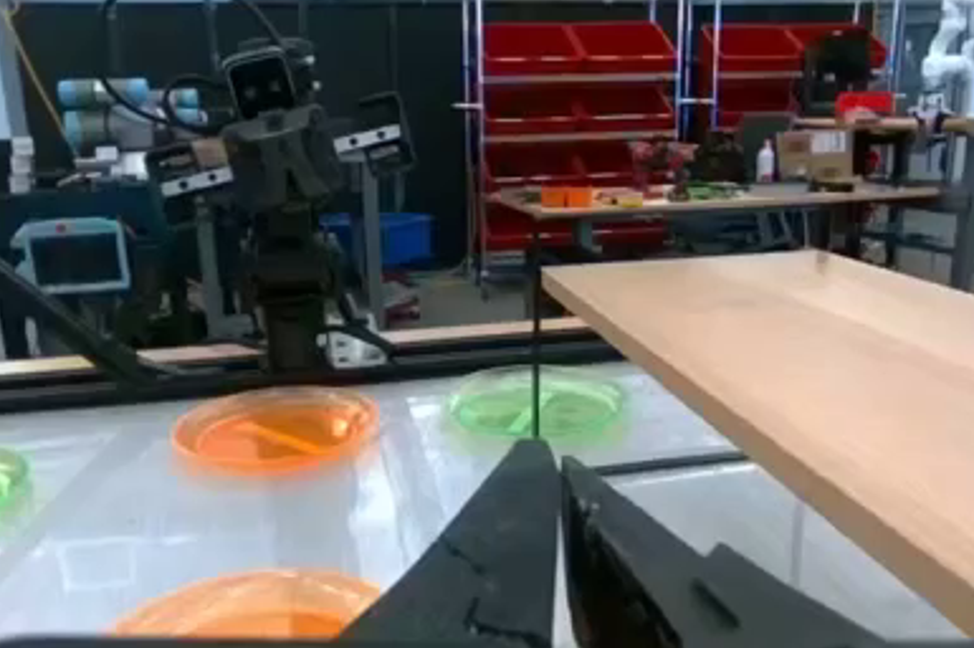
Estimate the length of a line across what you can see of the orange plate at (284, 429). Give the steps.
Real size ≈ 15.7 cm
Edge pixels: (173, 431), (375, 431)
Size in the image = 375 - 173 = 202 px
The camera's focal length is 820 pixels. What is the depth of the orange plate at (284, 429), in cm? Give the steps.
Distance = focal length × real size / size in the image = 820 × 15.7 / 202 = 63.7 cm
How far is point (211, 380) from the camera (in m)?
0.72
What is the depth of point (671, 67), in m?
4.23
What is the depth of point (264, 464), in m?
0.58
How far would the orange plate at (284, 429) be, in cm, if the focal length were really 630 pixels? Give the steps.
Distance = focal length × real size / size in the image = 630 × 15.7 / 202 = 49.0 cm
